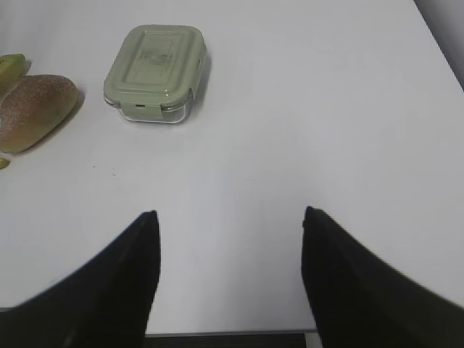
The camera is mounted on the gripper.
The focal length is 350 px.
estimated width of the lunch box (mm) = 108
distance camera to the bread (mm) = 400
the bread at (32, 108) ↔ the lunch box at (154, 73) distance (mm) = 140
